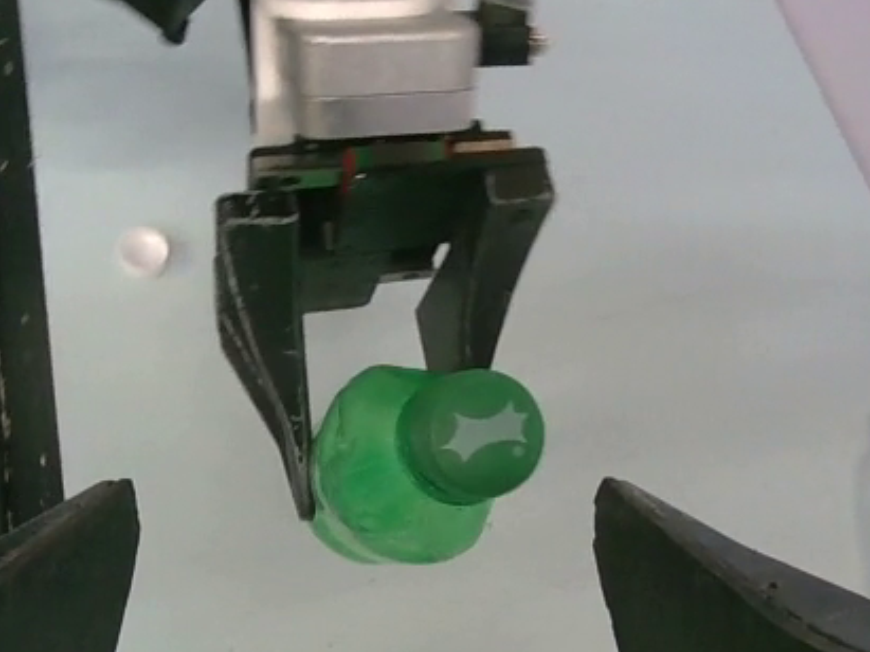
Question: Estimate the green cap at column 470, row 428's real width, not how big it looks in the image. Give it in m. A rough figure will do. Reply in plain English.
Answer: The true width of the green cap at column 470, row 428 is 0.03 m.

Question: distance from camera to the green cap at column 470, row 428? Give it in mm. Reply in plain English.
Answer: Seen from the camera, the green cap at column 470, row 428 lies at a depth of 186 mm.

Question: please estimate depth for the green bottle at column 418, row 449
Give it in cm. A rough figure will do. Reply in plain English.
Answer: The camera is separated from the green bottle at column 418, row 449 by 19 cm.

